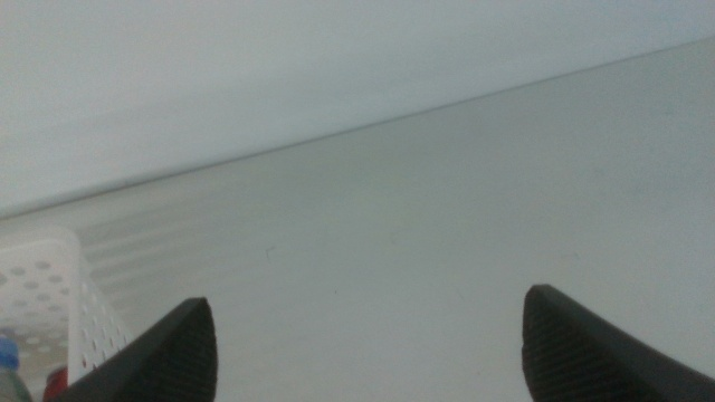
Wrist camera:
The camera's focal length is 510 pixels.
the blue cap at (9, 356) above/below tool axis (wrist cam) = 0.148 m down
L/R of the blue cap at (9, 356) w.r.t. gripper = Left
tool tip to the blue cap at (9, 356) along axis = 0.181 m
